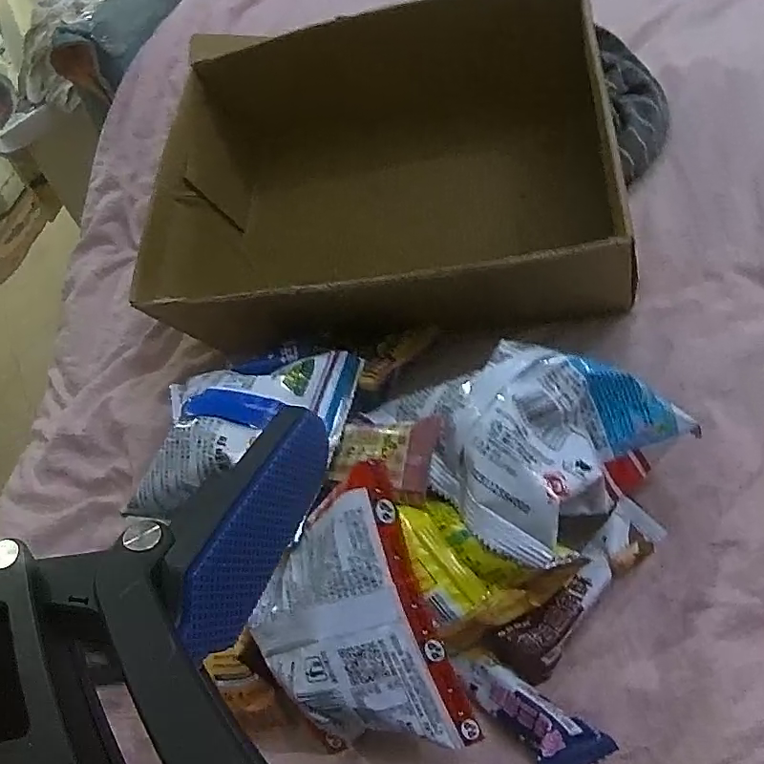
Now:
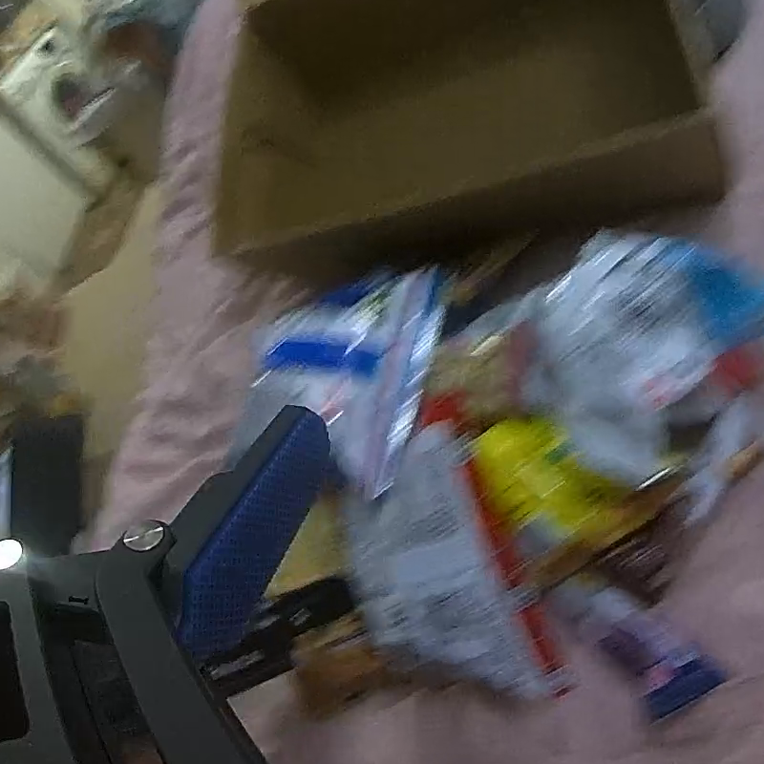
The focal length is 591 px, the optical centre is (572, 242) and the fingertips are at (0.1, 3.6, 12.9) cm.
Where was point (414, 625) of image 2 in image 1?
[332, 675]
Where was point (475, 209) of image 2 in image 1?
[391, 299]
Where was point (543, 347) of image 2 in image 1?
[455, 434]
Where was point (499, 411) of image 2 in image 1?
[407, 489]
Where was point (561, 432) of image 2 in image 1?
[465, 514]
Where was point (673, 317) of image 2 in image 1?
[576, 419]
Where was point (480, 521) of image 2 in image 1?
[400, 579]
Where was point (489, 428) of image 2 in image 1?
[399, 503]
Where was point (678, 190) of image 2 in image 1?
[585, 303]
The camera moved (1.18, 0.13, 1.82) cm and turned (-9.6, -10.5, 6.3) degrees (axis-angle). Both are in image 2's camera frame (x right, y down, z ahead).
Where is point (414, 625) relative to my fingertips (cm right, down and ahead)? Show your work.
In image 1: (332, 675)
Lens distortion: too large to triangulate
Depth ~ 14.7 cm
Right of the camera ~ -4.8 cm
Down from the camera ~ 11.6 cm
From the fingertips = (right, down, depth) - fingertips = (-4.8, 11.6, 14.7) - (0.1, 3.6, 12.9) = (-4.9, 8.0, 1.8) cm
Would closing now pinch that exact spot? no
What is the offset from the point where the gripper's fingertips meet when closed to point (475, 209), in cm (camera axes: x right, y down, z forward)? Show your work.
In image 1: (391, 299)
Lens distortion: too large to triangulate
Depth ~ 26.3 cm
Right of the camera = (x - centre x) * depth / focal length = (475 - 572) * 26.3 / 591 = -4.3 cm
Down from the camera = (y - centre y) * depth / focal length = (209 - 242) * 26.3 / 591 = -1.5 cm
From the fingertips = (right, down, depth) - fingertips = (-4.3, -1.5, 26.3) - (0.1, 3.6, 12.9) = (-4.4, -5.1, 13.4) cm
Would closing now pinch that exact spot? no
